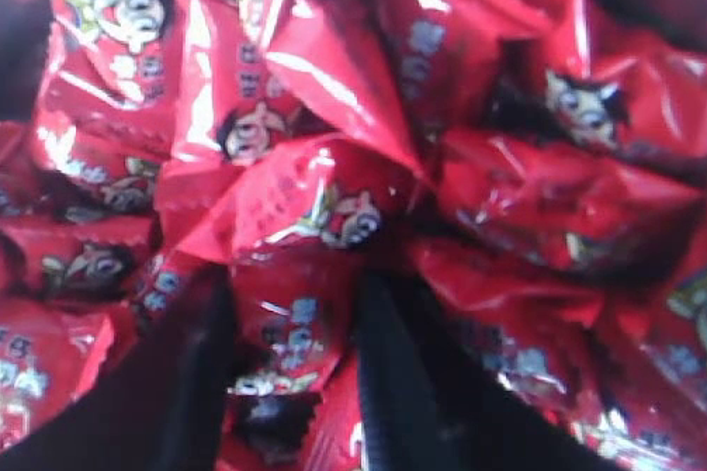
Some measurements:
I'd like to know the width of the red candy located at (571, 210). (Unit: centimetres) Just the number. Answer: 1.7
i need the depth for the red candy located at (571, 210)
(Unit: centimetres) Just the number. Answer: 9.2
